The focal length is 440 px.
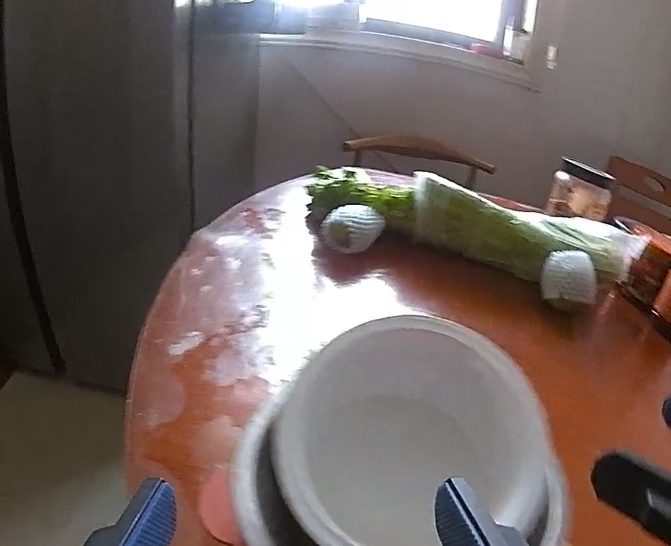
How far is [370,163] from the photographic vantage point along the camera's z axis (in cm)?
143.2

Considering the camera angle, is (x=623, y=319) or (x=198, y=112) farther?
(x=198, y=112)

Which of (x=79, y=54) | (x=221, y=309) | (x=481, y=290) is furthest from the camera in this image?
(x=79, y=54)

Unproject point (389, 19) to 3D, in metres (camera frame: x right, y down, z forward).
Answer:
(0.191, -0.883, 1.327)

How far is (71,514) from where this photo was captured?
809mm

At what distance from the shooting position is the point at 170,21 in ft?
2.31

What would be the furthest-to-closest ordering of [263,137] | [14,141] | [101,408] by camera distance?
[263,137]
[101,408]
[14,141]

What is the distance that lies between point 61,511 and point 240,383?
3.067 ft

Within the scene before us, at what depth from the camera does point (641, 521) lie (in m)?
0.09

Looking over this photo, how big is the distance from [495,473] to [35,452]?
1.26m

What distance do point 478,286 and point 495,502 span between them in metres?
0.34

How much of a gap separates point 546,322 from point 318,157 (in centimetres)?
117.2

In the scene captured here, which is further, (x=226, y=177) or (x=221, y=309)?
(x=226, y=177)

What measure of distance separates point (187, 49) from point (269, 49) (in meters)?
0.60

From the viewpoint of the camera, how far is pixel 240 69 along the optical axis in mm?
1140

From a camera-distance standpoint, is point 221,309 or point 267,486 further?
point 221,309

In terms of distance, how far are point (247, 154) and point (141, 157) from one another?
54.3cm

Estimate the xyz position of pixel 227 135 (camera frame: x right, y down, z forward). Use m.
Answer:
(-0.284, -0.386, 1.137)

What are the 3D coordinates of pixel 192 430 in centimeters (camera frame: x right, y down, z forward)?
(-8.9, 9.6, 24.9)

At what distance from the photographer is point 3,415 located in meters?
1.03

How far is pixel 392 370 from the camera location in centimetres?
18.8

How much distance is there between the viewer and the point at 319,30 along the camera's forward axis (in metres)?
1.30

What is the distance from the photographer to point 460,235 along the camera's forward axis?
0.50 metres
